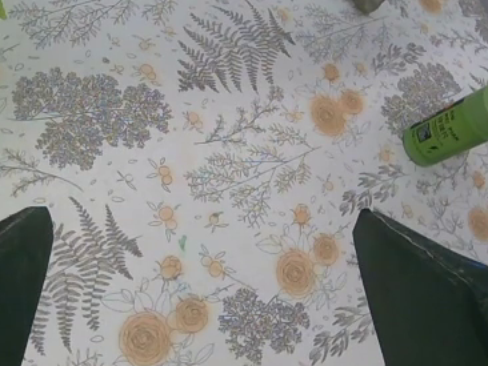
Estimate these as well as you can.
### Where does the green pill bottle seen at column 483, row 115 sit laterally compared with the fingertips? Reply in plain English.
Probably 25.7 cm to the right.

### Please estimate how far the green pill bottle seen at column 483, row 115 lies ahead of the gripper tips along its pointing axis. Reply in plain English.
26.3 cm more.

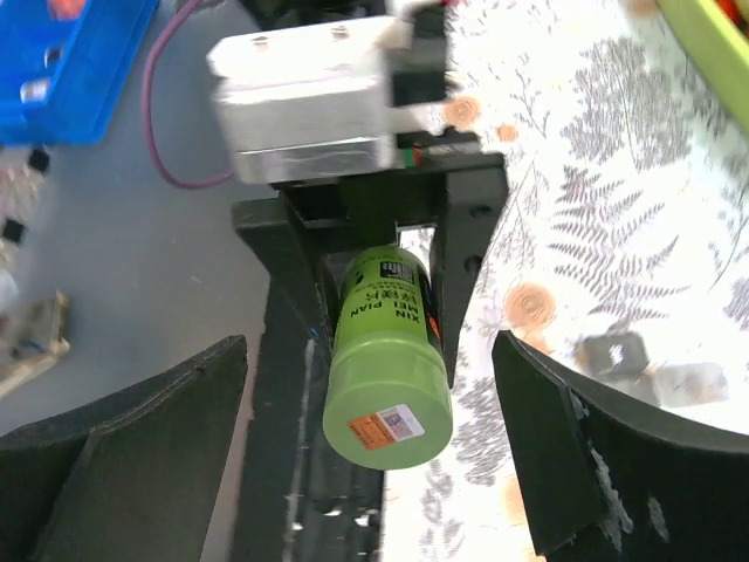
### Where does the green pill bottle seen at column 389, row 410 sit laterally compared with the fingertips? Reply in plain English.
Probably 0.7 cm to the right.

